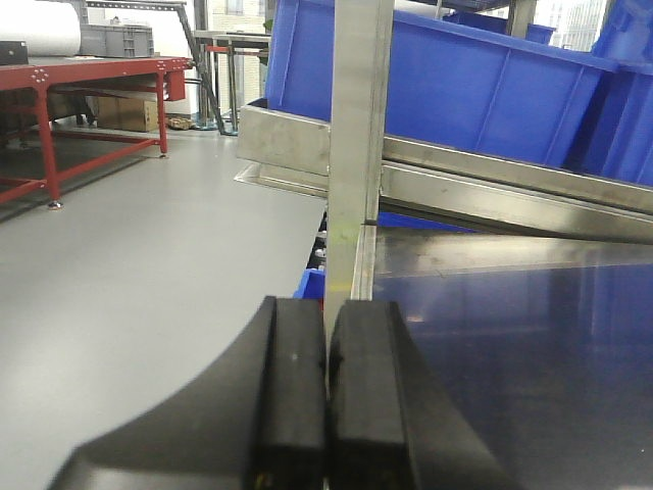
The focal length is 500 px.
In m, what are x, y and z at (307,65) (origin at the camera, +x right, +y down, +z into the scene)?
(-0.010, -0.218, 0.704)

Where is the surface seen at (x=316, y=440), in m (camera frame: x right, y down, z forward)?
(0.000, 0.033, 0.076)

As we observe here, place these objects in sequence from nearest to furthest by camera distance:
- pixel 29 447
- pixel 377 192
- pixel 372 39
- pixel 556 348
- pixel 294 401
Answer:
pixel 294 401 < pixel 556 348 < pixel 372 39 < pixel 377 192 < pixel 29 447

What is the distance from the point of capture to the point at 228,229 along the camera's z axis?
262.3 cm

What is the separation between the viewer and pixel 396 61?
2.281 feet

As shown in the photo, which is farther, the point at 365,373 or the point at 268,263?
the point at 268,263

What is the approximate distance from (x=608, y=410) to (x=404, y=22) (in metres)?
0.527

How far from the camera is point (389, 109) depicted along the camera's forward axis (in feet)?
2.356

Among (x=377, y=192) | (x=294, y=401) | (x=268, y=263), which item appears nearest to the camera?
(x=294, y=401)

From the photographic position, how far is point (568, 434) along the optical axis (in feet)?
1.013

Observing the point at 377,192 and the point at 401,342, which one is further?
the point at 377,192

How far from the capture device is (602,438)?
0.999 feet

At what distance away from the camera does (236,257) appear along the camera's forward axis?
2.300m

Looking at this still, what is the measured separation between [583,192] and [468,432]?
64.8 cm

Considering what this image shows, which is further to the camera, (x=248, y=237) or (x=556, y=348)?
(x=248, y=237)

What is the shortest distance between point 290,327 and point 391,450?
0.038m

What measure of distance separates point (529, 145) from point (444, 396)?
716 mm

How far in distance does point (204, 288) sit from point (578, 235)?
1.590 meters

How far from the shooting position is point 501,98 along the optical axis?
701mm

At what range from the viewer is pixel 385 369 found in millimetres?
87

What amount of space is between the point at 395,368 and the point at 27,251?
8.166ft

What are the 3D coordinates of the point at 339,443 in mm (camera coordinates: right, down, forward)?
(4, 32, 73)

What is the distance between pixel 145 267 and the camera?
2.115 metres
